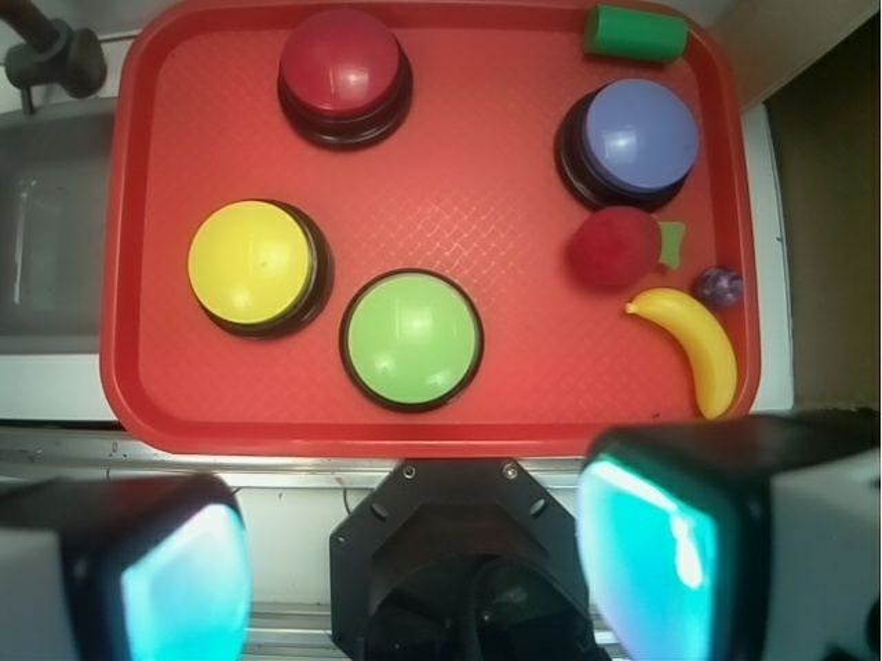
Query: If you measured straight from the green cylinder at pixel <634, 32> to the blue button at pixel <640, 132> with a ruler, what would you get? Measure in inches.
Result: 3.0 inches
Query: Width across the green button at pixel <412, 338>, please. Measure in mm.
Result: 80 millimeters
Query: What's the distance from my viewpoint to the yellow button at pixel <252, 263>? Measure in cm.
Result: 24.9 centimeters
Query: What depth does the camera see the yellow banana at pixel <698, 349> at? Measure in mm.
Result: 276 millimeters
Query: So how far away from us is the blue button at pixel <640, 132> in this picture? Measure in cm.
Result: 26.4 centimeters
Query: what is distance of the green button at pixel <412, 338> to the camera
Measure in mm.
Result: 252 millimeters
